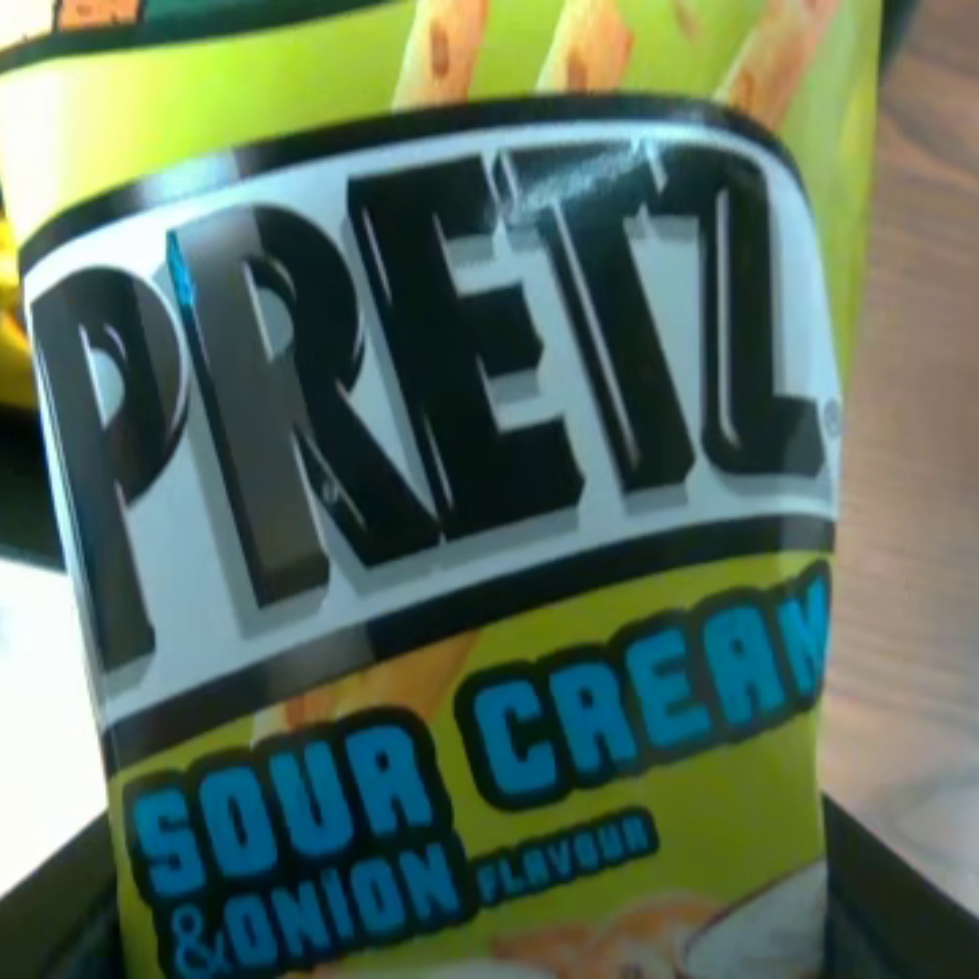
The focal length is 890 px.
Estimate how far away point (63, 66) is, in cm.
6.3
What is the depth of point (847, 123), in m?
0.071
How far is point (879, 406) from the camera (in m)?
0.269
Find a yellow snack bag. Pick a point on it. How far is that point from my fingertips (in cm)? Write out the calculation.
Where the fingertips would meet: at (457, 810), depth ≈ 9.5 cm
Yellow snack bag: at (447, 235), depth ≈ 5.9 cm
Ahead = object depth − fingertip depth = 5.9 − 9.5 = -3.6 cm
Right of the fingertips ≈ -0.1 cm
Down from the fingertips ≈ -5.2 cm
Straight-line distance = √(ahead² + right² + down²) = √((-3.6)² + (-0.1)² + (-5.2)²) = 6.3 cm
